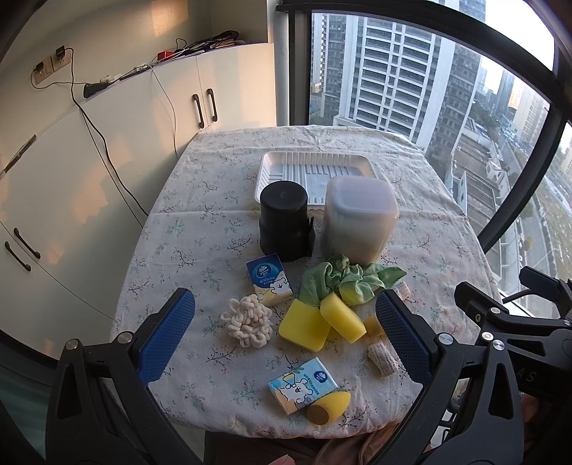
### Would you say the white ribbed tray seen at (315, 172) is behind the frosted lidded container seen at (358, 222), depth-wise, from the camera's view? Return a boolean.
true

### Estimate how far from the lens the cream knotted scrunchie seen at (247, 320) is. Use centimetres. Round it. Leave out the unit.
27

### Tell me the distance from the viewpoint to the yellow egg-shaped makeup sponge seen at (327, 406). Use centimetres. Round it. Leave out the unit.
20

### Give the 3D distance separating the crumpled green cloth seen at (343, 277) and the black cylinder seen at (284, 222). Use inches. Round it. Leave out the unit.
5

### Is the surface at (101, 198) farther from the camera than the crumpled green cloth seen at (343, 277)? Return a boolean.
true

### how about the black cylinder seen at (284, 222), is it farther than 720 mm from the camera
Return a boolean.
false

